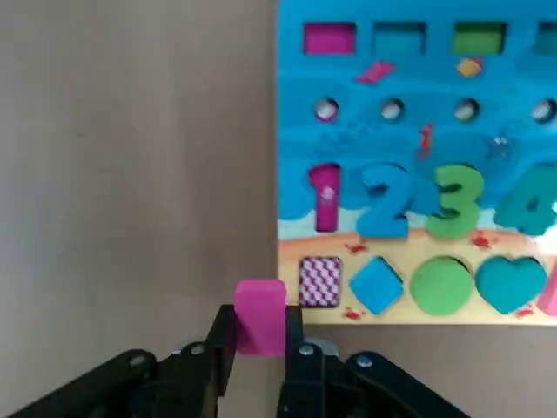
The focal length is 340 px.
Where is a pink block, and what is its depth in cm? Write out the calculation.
Position in the image: (259, 300)
Opposite edges: (260, 279), (260, 354)
Size in the image = 354 - 279 = 75 px
Actual size ≈ 3.2 cm
Depth = focal length · actual size / size in the image = 340 · 3.2 / 75 = 14.5 cm
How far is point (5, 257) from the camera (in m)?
0.206
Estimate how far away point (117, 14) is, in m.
0.166
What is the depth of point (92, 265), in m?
0.209
